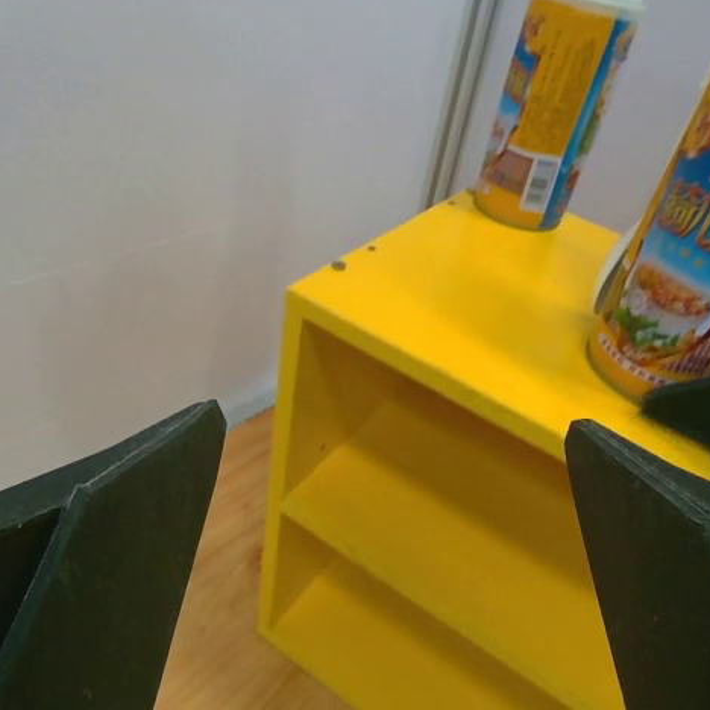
**Question:** Should a centred tool travel away from or towards the left side of the frame to grab the white plastic lid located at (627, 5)?
**Answer:** away from

**Question:** If this photo were rotated 90 degrees counterclockwise, would the white plastic lid end up nearer the bottom or top?
**Answer:** top

